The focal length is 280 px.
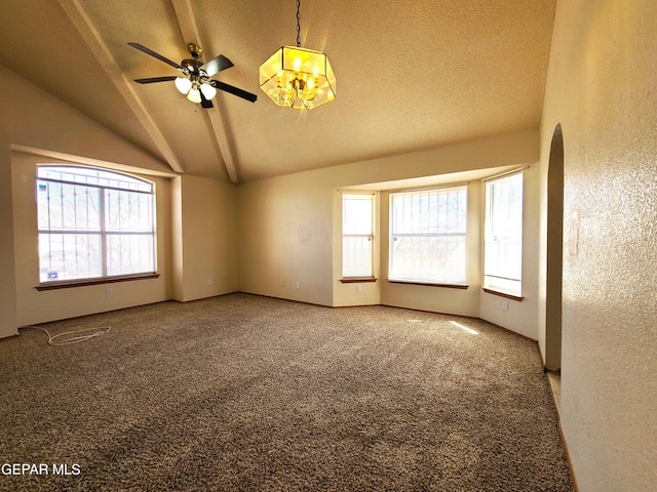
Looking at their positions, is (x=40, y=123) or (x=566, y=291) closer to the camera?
(x=566, y=291)

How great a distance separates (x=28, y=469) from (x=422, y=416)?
2345 mm

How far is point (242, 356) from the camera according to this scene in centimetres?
303

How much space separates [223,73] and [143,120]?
1636 millimetres

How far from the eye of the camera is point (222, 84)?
2.92m

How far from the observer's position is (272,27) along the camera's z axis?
9.30 feet

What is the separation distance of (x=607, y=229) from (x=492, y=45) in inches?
95.6

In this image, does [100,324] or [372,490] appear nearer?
[372,490]

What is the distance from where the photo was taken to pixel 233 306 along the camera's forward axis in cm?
518

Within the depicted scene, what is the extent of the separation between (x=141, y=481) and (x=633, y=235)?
231 centimetres

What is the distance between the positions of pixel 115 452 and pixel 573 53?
3.44 metres

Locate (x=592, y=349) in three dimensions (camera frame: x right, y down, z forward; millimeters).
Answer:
(1055, 412, 1129)

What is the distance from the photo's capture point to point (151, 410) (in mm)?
2068

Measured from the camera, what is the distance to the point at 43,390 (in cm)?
235

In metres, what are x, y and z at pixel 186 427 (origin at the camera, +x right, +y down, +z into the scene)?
(-0.94, 1.21, 1.88)

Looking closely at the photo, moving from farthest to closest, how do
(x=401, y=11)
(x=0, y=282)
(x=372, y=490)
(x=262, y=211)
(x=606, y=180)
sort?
1. (x=262, y=211)
2. (x=0, y=282)
3. (x=401, y=11)
4. (x=372, y=490)
5. (x=606, y=180)

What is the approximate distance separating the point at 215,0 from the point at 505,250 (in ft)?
14.4

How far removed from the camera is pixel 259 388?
236 centimetres

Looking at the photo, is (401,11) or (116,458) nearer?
(116,458)

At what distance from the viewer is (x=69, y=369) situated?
2721mm

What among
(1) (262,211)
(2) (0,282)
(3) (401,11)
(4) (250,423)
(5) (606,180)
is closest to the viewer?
(5) (606,180)

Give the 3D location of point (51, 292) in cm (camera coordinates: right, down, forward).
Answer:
(-412, 70, 422)

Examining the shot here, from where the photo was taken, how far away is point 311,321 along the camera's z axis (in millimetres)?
4266
